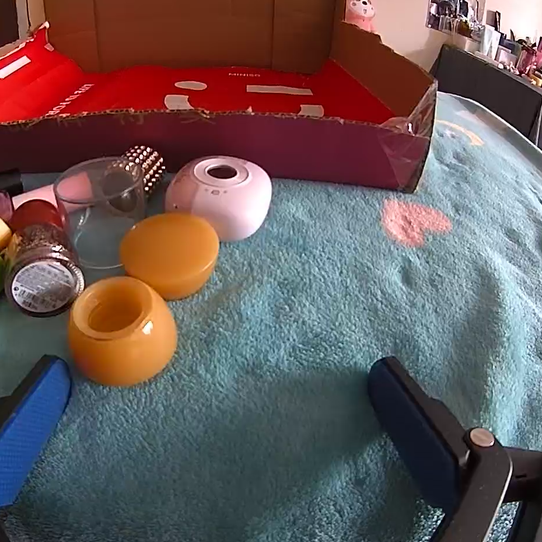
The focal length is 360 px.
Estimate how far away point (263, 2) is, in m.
0.32
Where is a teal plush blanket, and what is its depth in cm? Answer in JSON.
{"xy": [335, 297], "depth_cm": 13.3}
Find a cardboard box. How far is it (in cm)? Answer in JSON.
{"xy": [160, 135], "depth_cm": 17.4}
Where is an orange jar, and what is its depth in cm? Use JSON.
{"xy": [122, 331], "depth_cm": 9.9}
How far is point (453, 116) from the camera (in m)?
0.34
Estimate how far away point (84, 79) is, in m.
0.36
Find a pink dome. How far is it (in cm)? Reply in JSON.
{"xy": [219, 196], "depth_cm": 14.6}
